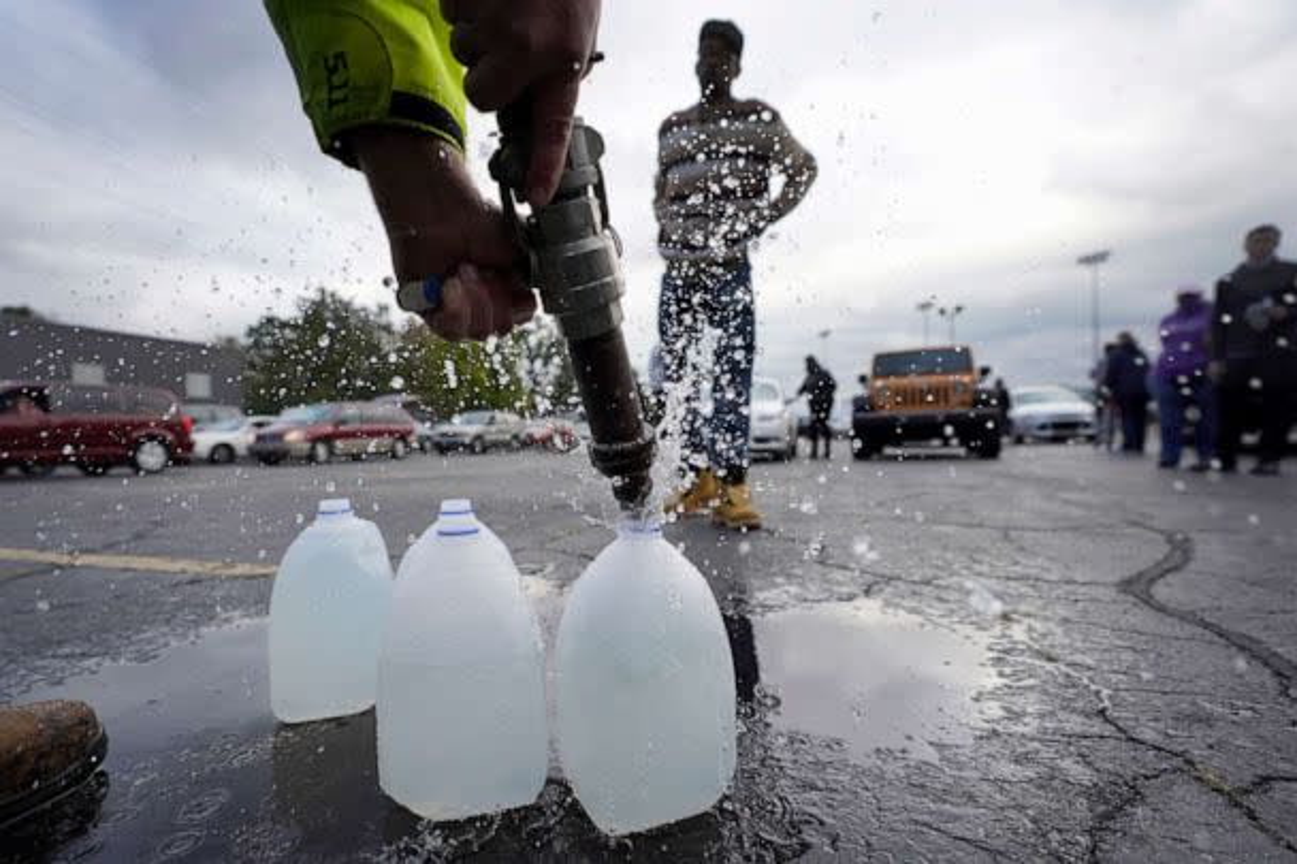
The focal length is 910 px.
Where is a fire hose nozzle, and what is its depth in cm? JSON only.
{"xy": [585, 299], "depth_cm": 77.7}
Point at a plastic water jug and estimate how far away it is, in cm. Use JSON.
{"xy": [645, 688], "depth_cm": 73.2}
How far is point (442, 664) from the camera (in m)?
0.748
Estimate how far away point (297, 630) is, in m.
0.918
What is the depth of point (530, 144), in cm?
71.2
